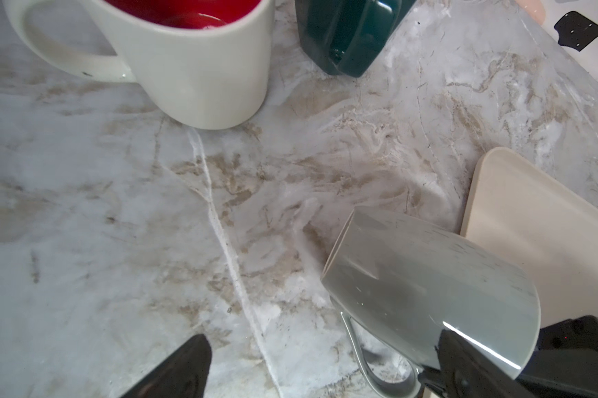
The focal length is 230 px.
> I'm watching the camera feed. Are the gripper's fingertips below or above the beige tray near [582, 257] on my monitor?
below
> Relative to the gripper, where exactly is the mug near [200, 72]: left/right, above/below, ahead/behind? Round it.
left by 2 in; up by 4 in; forward by 2 in
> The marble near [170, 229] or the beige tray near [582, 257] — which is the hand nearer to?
the marble
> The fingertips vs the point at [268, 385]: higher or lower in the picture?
higher
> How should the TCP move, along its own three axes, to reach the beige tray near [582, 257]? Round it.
right by 11 in; down by 3 in; forward by 6 in
